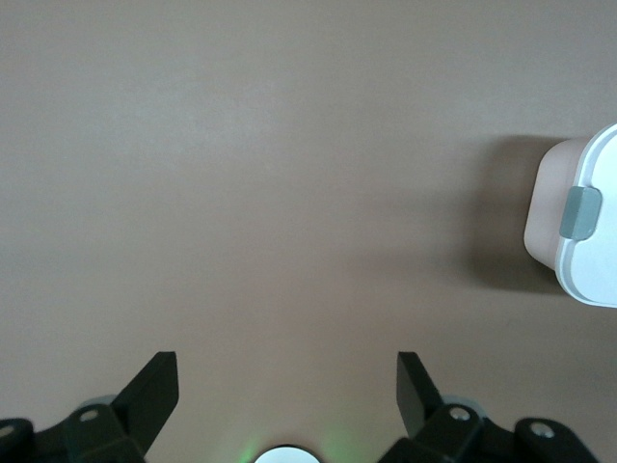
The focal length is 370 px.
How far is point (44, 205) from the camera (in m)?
0.64
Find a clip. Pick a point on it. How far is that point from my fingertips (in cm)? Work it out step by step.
Where the fingertips would meet: at (288, 376), depth: about 16.4 cm
Clip: at (580, 211), depth: about 46.2 cm
Ahead = object depth - fingertip depth = 46.2 - 16.4 = 29.8 cm
Right of the fingertips: about 34.6 cm
Down from the fingertips: about -9.2 cm
Distance = sqrt(ahead^2 + right^2 + down^2) = sqrt(29.8^2 + 34.6^2 + (-9.2)^2) = 46.6 cm
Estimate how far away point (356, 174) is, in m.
0.61
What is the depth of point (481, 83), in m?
0.57
